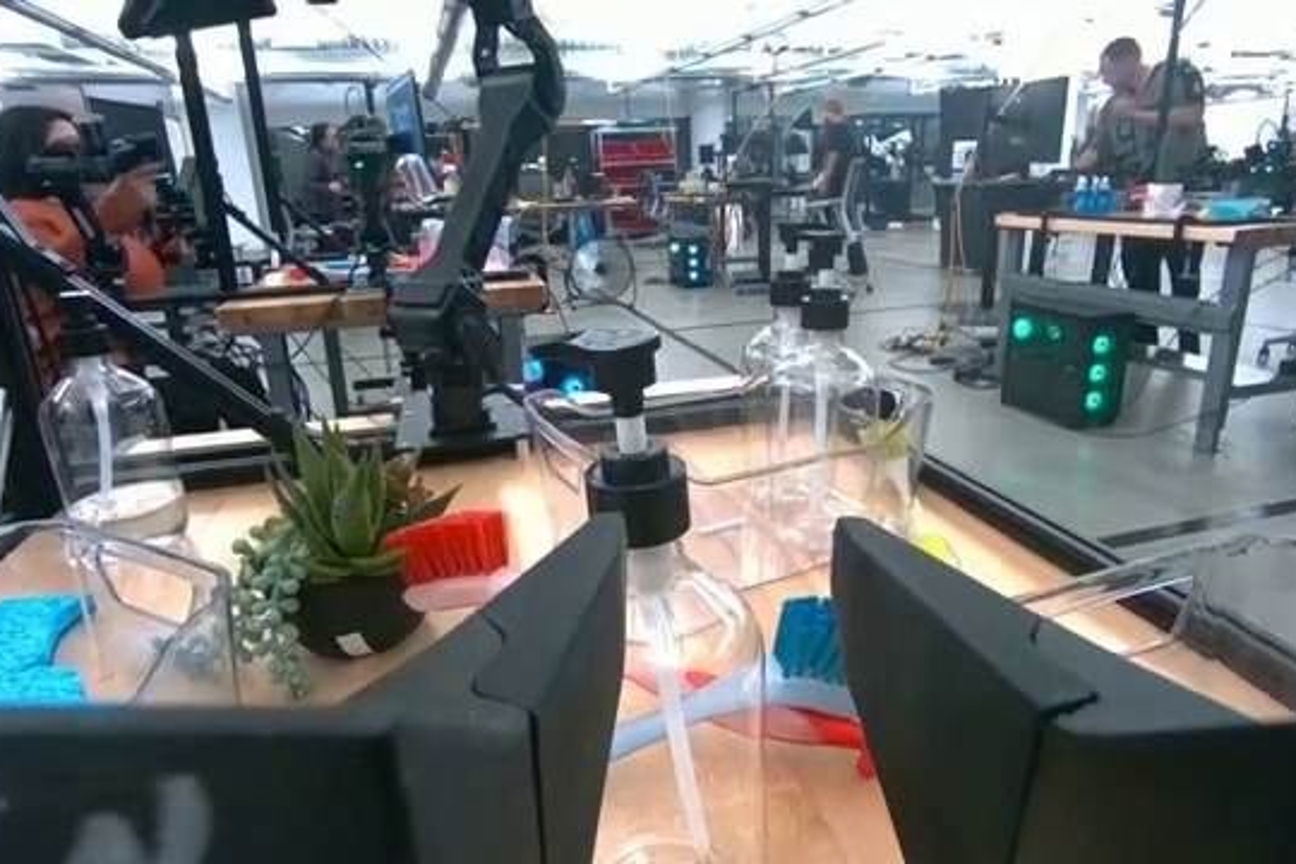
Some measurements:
> I need the width of the red-tipped brush at (x=454, y=572).
I'd say 0.057 m.
> Say the depth of the red-tipped brush at (x=454, y=572).
It's roughly 0.394 m from the lens.
